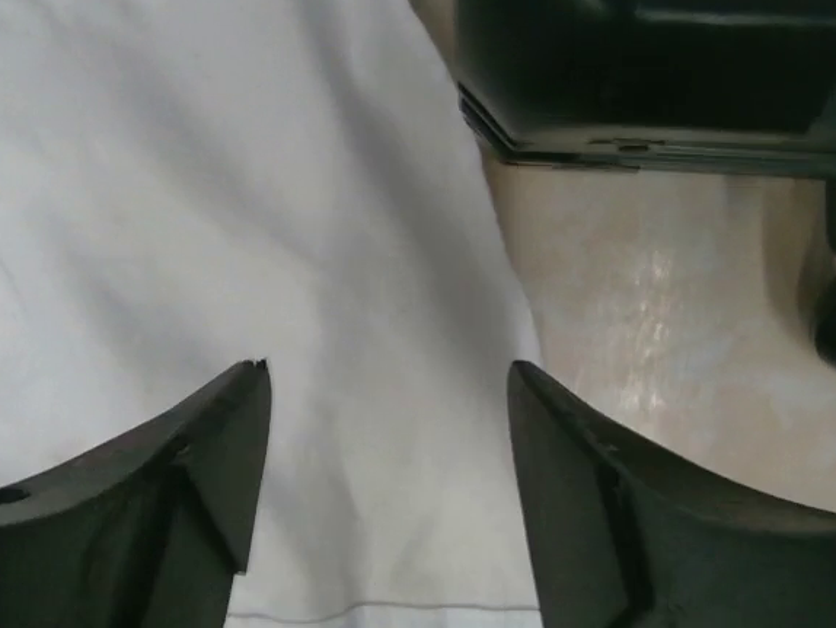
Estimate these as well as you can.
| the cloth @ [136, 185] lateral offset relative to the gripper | Left by 84 millimeters. |
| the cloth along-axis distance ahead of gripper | 80 millimeters. |
